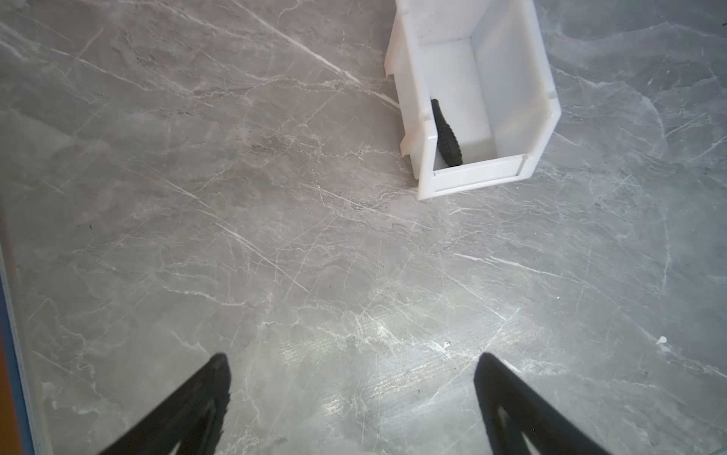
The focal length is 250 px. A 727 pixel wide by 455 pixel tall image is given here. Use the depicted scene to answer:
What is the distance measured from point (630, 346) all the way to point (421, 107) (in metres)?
0.341

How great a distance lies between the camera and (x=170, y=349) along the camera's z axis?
0.844 feet

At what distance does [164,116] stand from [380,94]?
238mm

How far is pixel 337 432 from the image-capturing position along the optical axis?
26.0 cm

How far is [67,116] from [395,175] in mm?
356

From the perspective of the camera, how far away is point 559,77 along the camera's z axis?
30.8cm

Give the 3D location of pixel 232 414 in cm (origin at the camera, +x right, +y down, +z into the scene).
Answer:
(-12.4, 17.9, 25.5)

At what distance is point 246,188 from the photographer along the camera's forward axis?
27.5 centimetres

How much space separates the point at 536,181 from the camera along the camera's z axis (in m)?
0.295

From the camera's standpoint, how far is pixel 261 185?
0.276m

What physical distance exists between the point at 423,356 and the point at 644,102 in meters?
0.393

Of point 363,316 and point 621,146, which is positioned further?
point 621,146

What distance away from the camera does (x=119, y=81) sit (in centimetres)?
27.7

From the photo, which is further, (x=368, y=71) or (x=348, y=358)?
(x=368, y=71)

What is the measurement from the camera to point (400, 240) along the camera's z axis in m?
0.280

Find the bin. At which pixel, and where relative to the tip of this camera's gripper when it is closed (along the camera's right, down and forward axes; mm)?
(476,177), offset (119, -94, 158)

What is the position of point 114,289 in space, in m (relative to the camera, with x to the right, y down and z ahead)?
(-0.246, 0.063, 0.259)

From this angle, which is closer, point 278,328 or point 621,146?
point 278,328
